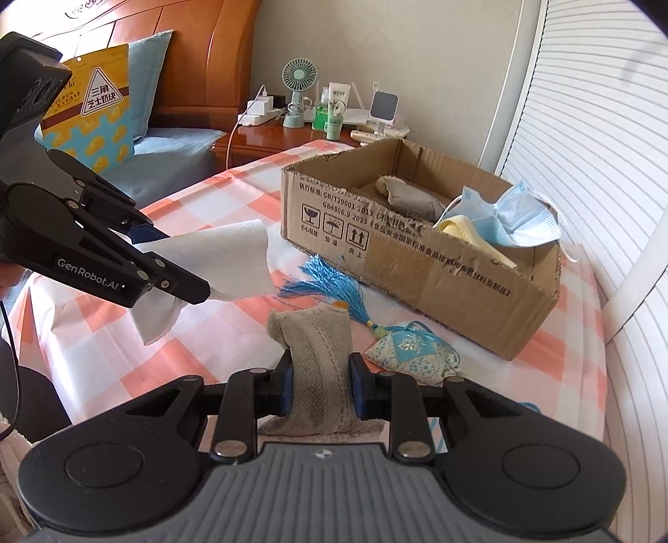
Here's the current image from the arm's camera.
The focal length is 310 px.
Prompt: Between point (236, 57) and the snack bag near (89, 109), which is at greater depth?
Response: point (236, 57)

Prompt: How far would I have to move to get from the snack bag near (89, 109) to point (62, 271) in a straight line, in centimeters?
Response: approximately 69.0 centimeters

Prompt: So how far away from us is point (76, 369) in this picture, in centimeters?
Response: approximately 17.7 centimeters

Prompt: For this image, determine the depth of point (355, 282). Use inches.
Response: approximately 10.9 inches

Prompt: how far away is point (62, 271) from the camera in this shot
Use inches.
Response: approximately 3.8 inches

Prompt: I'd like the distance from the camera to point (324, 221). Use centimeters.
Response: approximately 26.8 centimeters

